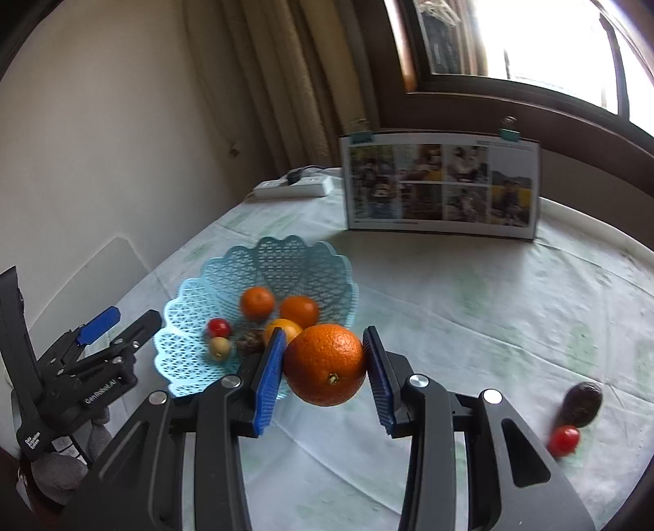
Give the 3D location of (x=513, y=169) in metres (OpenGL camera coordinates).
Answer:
(0.251, 0.133, -0.246)

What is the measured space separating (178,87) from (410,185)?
0.779 meters

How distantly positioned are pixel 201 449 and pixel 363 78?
87.5 centimetres

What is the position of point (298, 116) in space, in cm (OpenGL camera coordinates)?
(-8.5, 49.0, -69.5)

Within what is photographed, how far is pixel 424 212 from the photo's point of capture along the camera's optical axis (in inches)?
12.81

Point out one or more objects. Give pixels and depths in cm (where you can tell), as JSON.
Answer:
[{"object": "dark fruit", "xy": [583, 403]}, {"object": "photo board", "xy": [442, 184], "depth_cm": 29.9}]

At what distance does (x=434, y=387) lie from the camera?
6.9 cm

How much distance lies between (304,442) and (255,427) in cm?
14.2

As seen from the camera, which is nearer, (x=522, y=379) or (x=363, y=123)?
(x=522, y=379)

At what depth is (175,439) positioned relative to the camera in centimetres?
5.6

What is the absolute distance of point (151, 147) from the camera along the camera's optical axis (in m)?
0.564

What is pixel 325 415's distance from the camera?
0.185m

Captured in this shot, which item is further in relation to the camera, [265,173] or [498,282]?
[265,173]

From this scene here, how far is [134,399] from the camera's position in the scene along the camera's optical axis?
0.218 m

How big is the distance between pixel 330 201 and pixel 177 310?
1.102ft

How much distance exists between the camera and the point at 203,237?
49.5cm

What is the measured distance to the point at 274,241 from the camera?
0.306 meters

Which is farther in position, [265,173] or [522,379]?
[265,173]
